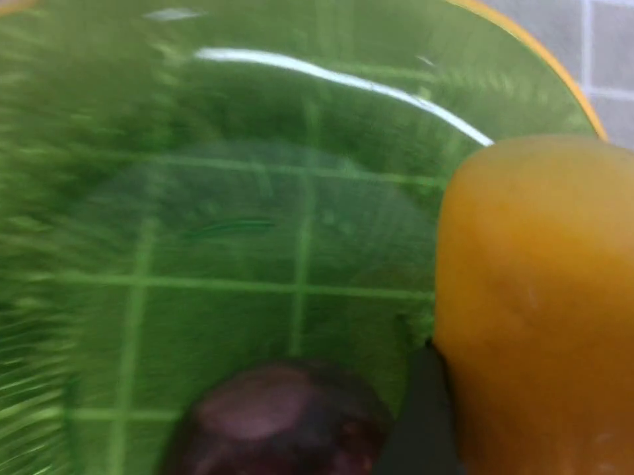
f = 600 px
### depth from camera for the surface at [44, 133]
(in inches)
6.3 in

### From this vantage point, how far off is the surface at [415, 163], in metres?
0.166 m

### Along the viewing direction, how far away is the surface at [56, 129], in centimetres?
16.1 cm

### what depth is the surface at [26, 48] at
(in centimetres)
16.0 cm

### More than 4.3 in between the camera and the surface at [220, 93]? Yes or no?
yes

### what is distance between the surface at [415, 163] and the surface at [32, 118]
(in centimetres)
10.0 cm

